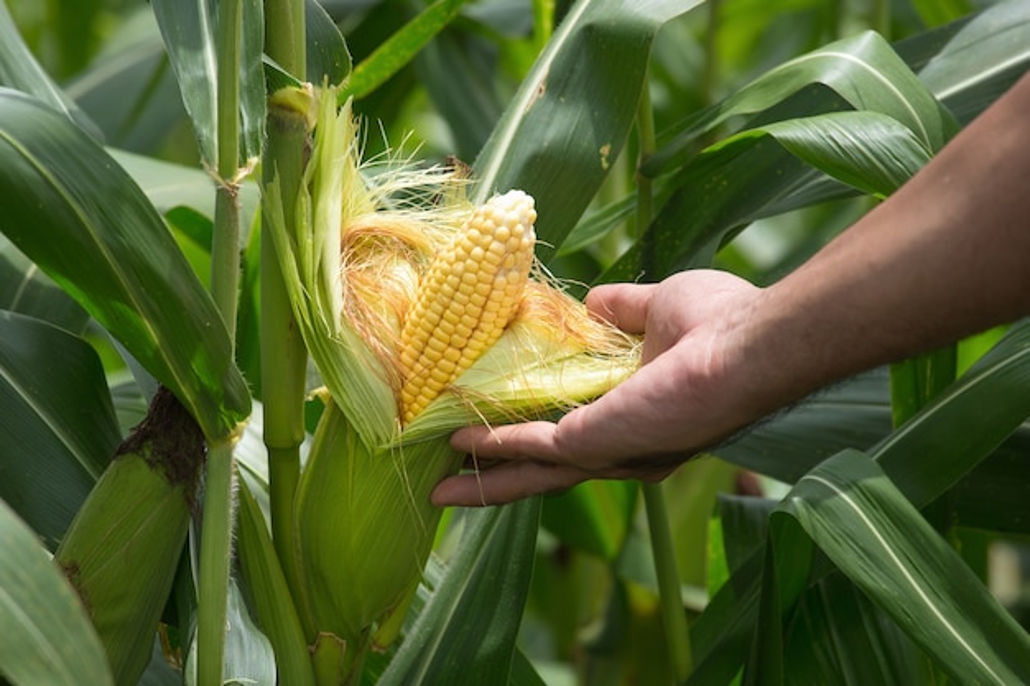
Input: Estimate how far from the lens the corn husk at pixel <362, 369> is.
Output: 105.9 cm
